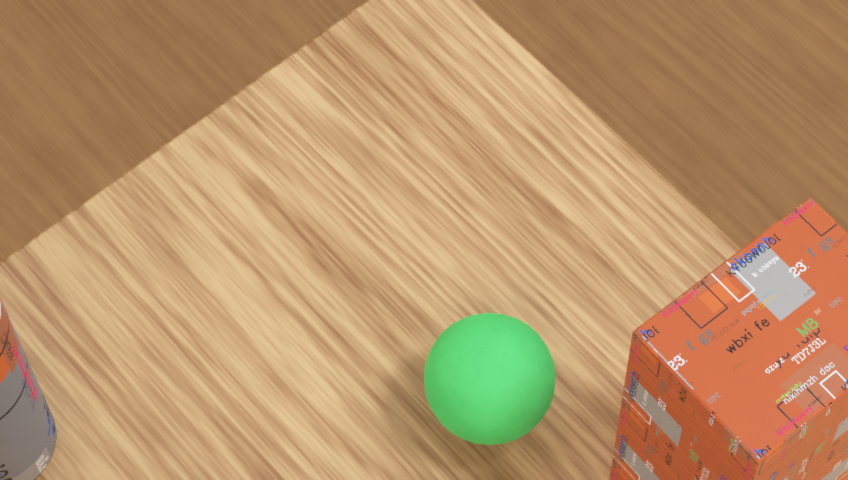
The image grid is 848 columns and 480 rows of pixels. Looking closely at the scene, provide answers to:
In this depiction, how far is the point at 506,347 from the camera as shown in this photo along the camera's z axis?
2.829 ft

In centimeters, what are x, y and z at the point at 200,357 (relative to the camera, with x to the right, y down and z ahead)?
(-10.0, 5.3, 92.5)

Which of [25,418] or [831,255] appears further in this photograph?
[25,418]

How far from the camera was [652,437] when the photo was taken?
789 mm

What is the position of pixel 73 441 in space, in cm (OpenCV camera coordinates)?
(-15.4, 8.9, 90.6)

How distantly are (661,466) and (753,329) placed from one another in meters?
0.09

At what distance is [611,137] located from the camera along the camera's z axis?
0.98 metres

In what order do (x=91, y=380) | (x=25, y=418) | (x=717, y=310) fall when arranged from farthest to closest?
(x=91, y=380)
(x=25, y=418)
(x=717, y=310)

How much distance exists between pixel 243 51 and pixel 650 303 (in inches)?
35.58

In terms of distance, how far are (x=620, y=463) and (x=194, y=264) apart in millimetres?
229

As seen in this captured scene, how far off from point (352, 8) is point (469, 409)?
97.8 cm

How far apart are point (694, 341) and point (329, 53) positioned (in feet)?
1.07

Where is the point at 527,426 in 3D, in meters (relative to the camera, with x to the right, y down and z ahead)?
(0.044, 0.079, 0.872)

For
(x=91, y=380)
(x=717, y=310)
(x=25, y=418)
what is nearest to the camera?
(x=717, y=310)

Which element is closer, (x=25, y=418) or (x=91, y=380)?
(x=25, y=418)

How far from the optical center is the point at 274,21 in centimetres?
179.2

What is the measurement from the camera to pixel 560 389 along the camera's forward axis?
914 millimetres

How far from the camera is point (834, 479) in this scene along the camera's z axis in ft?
2.71

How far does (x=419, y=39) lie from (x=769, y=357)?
33.0cm

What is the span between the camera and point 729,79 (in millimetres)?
1755

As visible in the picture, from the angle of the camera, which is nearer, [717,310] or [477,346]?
[717,310]

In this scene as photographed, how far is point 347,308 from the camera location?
935 mm

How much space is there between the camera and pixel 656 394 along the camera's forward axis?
0.76 m
